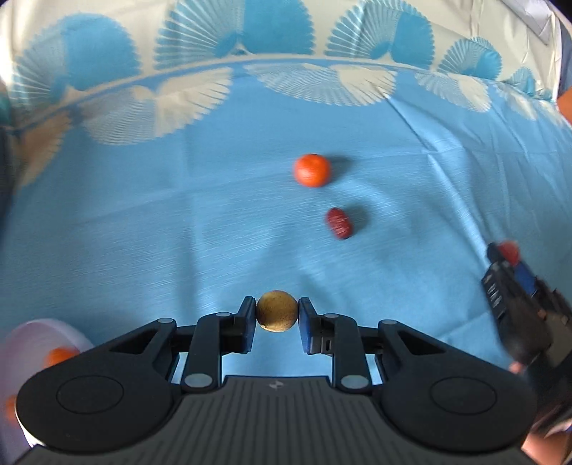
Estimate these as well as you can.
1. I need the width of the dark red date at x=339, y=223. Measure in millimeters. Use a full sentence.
In reality, the dark red date at x=339, y=223 is 20 millimeters wide.
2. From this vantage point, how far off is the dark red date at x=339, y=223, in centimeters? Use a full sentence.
Relative to the camera, the dark red date at x=339, y=223 sits at a depth of 23.9 centimeters.
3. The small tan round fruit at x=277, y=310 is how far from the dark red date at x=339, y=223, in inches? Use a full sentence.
A straight line from the dark red date at x=339, y=223 to the small tan round fruit at x=277, y=310 would be 5.2 inches long.
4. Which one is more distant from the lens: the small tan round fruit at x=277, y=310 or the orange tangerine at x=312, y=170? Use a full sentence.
For the small tan round fruit at x=277, y=310 versus the orange tangerine at x=312, y=170, the deeper object is the orange tangerine.
